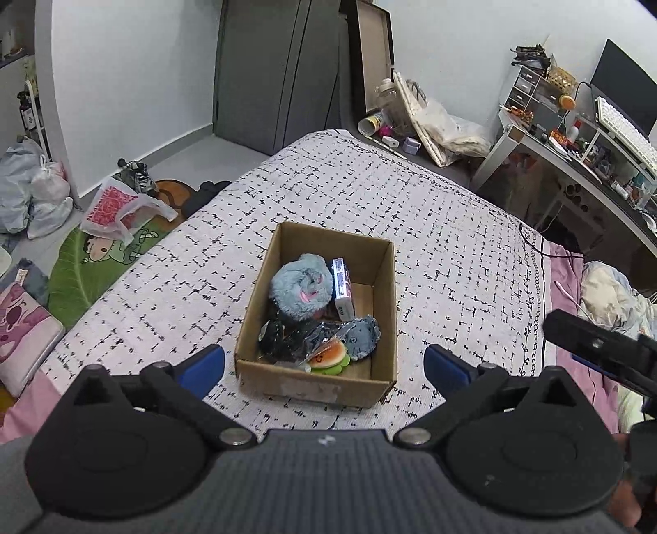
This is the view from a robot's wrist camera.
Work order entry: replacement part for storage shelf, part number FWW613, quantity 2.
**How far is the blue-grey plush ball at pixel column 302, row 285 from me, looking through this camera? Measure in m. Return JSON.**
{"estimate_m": 0.366}

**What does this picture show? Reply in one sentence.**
A robot gripper or hand-held gripper faces a box of small items on a patterned bed in a messy room with a desk.

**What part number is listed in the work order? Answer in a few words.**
Part number FWW613

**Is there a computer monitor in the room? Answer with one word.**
Yes

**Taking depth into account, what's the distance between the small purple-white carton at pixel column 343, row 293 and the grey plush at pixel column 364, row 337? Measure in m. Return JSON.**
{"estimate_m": 0.058}

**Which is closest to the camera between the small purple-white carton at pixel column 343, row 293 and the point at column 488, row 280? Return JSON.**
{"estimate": "small purple-white carton at pixel column 343, row 293"}

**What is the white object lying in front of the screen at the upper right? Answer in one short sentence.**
It is a white keyboard.

